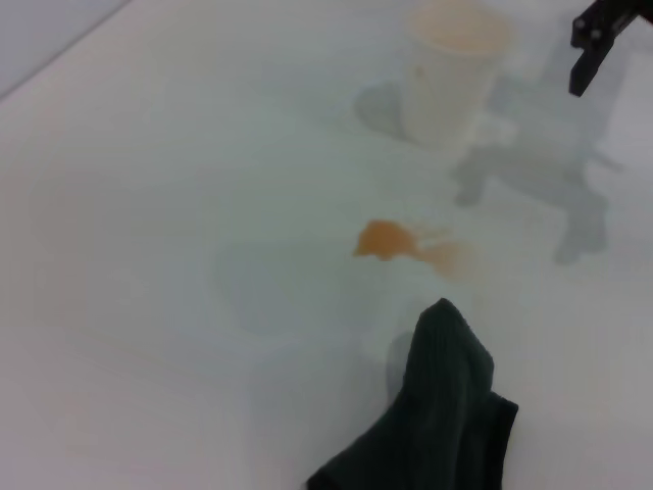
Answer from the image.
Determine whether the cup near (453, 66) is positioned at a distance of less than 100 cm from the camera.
Yes

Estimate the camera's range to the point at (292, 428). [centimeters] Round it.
That's 30 cm.

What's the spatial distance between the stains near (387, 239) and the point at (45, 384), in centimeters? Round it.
Somewhere around 20 cm.

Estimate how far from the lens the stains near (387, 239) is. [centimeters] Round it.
Looks like 38 cm.

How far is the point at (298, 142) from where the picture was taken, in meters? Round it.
Roughly 0.44 m.

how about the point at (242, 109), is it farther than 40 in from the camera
No

